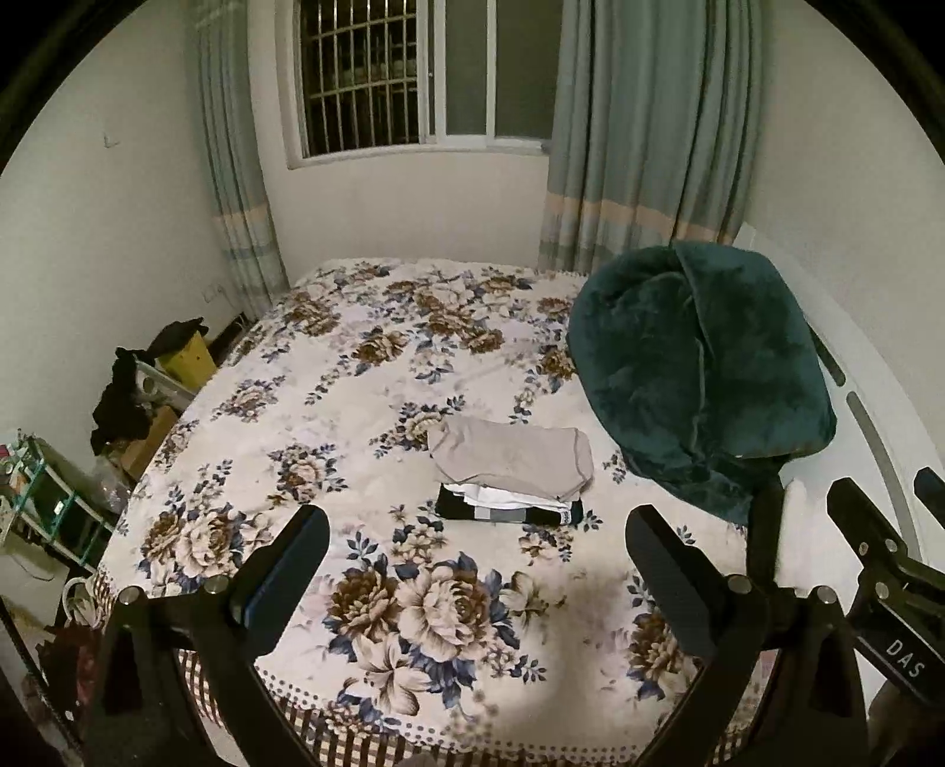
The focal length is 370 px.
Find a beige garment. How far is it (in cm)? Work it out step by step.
Location: (539, 462)
Edges: (429, 449), (592, 467)
Size in pixels = √((592 - 429)² + (467 - 449)²) = 164 px
Physical size ≈ 34.7 cm
Distance = focal length × physical size / size in pixels = 370 × 34.7 / 164 = 78.3 cm
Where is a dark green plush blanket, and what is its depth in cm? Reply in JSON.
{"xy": [690, 344], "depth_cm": 86.5}
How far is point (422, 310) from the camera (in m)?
1.294
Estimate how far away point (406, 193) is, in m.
1.643
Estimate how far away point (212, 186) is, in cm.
145.6
